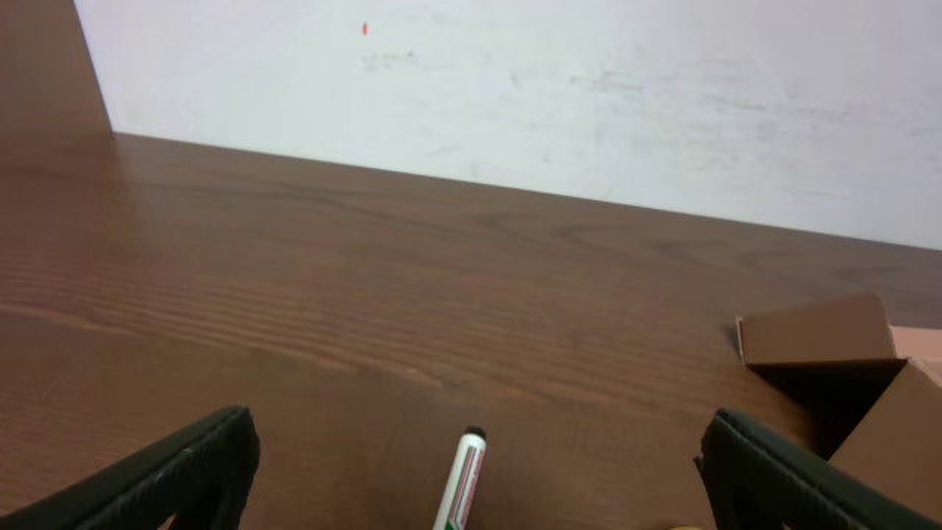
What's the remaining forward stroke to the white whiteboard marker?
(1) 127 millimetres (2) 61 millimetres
1
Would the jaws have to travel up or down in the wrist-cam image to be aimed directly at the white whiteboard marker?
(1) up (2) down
2
